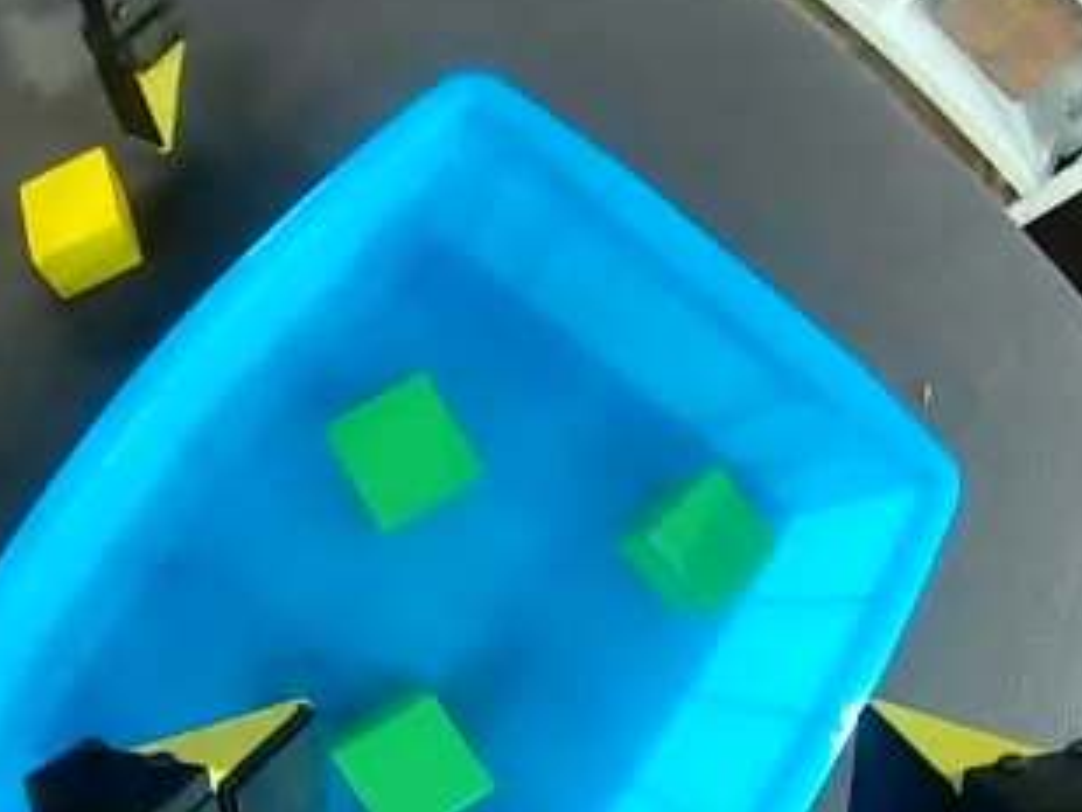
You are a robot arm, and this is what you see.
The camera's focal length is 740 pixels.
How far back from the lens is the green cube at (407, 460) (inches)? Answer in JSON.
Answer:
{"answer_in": 6.8}
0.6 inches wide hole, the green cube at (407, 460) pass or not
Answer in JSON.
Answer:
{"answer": false}
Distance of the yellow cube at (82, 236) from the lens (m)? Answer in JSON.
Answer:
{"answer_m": 0.162}
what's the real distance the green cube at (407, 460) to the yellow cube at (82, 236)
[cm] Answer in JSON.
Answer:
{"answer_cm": 12.0}
